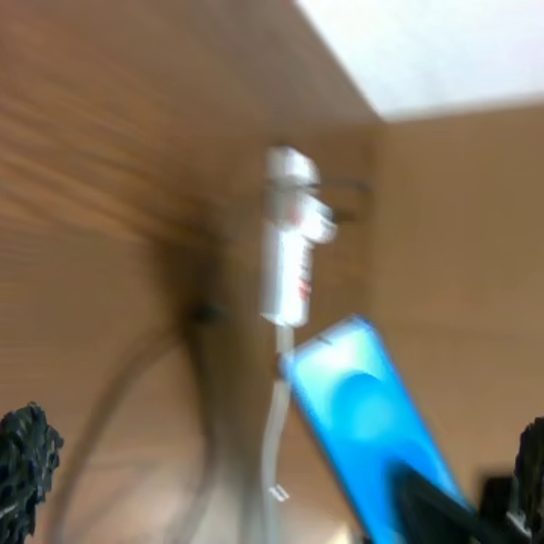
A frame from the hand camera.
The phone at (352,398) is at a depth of 30.5 cm.
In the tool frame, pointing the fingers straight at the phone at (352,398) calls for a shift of 4.1 cm right and 13.2 cm down.
